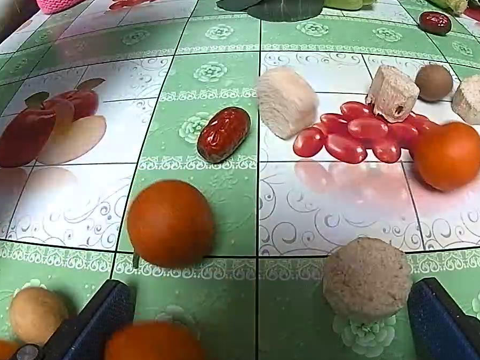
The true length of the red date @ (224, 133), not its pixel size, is 2.9 centimeters.
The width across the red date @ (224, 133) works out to 1.8 centimeters.
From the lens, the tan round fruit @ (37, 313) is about 8.7 centimeters away.
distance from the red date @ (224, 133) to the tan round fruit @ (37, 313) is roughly 10.5 centimeters
